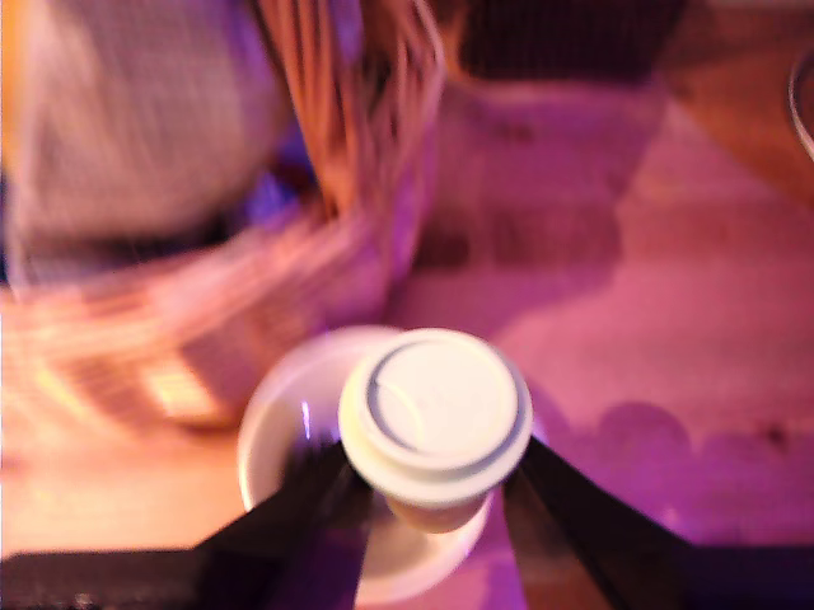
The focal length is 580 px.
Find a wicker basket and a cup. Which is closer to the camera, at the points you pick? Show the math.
Wicker basket: pixel (173, 337), depth ≈ 16.6 cm
Cup: pixel (434, 409), depth ≈ 9.4 cm
Compare the depths: 9.4 < 16.6
Answer: cup
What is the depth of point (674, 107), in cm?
39.6
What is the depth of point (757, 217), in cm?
35.6
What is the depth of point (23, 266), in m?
0.155
